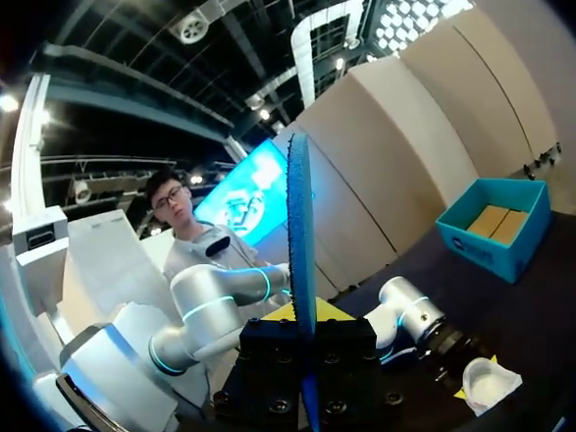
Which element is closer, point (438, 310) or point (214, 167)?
point (438, 310)

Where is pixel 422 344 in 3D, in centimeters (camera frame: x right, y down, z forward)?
(28.9, 28.3, 31.8)

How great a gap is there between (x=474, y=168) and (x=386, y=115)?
4.219ft

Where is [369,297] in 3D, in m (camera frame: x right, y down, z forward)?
(0.345, 0.350, 0.793)

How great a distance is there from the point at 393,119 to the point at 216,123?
21.091 ft

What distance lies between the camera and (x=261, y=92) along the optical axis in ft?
19.123

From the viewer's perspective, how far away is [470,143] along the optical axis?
4.678 ft

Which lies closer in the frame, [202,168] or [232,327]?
[232,327]

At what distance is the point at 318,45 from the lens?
4926mm

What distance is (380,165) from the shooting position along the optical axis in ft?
5.331

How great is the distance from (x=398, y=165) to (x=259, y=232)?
1.345 metres

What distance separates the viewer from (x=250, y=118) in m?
6.681

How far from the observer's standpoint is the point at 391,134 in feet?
4.708

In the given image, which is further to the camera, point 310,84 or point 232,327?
point 310,84

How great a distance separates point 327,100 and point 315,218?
1.148m

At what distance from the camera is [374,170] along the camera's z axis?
5.499 ft

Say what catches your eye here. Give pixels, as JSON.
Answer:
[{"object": "shoe", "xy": [491, 382]}, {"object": "insole", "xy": [300, 228]}]

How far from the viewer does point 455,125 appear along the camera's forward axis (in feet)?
4.744
